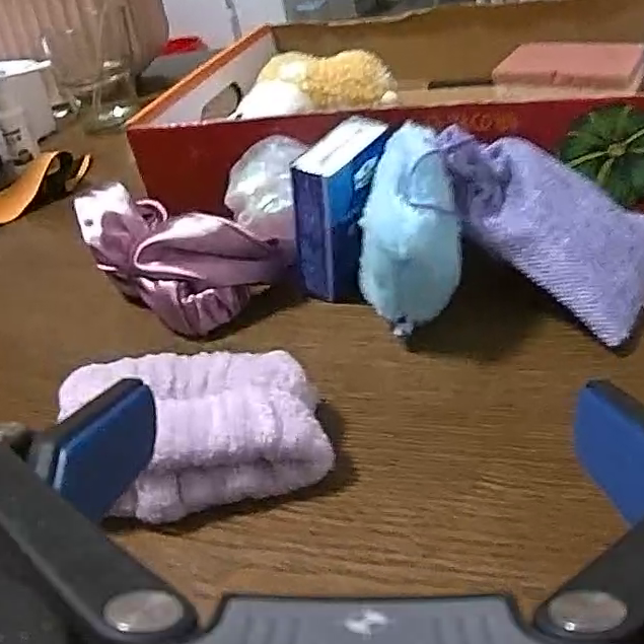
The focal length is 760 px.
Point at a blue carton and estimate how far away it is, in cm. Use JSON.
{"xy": [331, 215], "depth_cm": 34.5}
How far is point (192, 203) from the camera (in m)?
0.463
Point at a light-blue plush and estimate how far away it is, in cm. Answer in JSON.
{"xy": [414, 237], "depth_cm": 29.0}
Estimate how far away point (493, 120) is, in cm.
37.7
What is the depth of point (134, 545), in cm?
24.9
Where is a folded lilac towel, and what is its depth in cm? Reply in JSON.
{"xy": [216, 429], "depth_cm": 25.6}
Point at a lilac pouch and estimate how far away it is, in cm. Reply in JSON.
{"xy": [570, 237], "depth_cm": 31.7}
